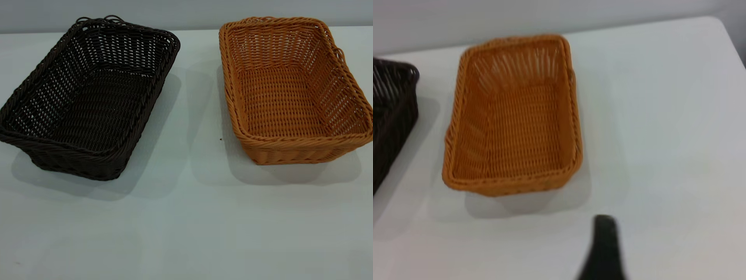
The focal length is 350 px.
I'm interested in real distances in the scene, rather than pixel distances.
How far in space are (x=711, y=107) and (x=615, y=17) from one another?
284 mm

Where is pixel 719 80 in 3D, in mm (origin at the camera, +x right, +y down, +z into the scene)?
(287, -111, 630)

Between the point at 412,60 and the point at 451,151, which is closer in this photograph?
the point at 451,151

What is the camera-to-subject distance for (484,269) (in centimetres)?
48.5

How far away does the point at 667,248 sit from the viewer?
47.0cm

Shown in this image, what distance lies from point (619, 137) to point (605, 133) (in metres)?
0.025

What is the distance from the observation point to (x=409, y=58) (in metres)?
0.773

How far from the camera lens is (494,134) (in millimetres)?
613

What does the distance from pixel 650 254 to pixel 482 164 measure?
285 mm

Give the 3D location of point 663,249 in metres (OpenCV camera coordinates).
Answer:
(0.141, 0.140, 0.469)

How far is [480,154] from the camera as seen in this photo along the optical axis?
0.577m

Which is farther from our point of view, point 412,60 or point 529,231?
point 412,60

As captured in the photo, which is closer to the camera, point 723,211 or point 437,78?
point 723,211

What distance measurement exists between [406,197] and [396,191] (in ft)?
0.074

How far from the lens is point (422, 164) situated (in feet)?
1.974

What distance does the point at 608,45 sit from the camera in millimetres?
718

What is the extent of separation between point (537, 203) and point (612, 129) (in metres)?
0.178

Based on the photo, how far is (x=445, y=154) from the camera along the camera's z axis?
50.8 cm

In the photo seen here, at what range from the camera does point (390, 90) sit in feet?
2.162

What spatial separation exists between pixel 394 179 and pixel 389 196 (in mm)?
32

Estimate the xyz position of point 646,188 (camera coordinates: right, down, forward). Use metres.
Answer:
(0.132, 0.066, 0.524)
